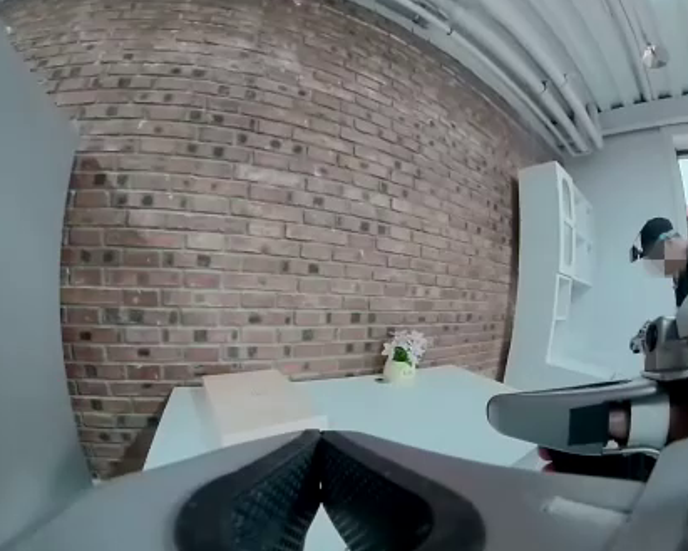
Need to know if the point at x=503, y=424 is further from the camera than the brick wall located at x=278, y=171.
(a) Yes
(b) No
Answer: b
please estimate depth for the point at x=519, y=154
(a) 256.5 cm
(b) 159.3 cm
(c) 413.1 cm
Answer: b
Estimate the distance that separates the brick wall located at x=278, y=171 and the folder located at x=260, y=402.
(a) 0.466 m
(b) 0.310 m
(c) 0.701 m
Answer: c
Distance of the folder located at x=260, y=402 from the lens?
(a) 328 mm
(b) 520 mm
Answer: b
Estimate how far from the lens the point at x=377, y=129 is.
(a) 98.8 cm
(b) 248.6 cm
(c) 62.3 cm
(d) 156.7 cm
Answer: a
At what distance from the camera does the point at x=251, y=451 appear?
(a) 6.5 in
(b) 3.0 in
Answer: b
